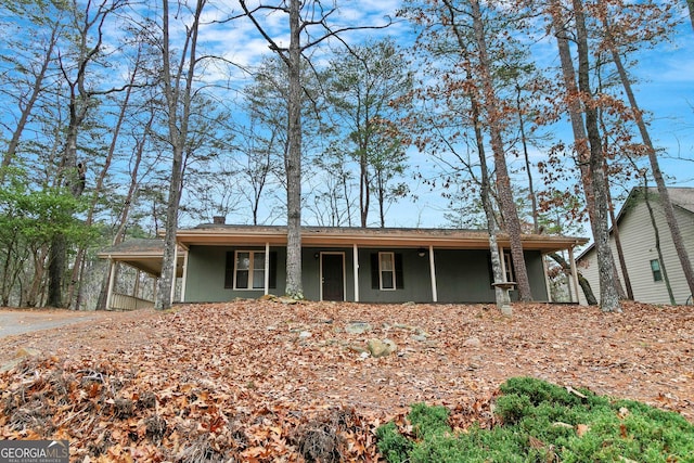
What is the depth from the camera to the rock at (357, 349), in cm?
565.6
